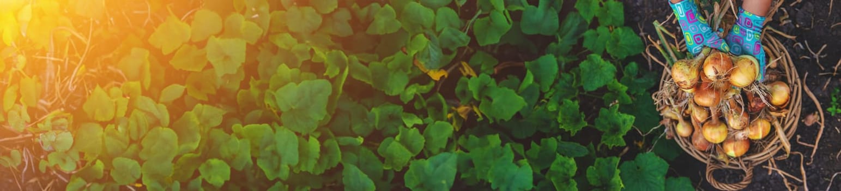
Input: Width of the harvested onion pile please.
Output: 0.27 m.
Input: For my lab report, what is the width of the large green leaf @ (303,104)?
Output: 0.14 m.
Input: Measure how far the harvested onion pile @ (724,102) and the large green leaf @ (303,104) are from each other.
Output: 0.95 m.
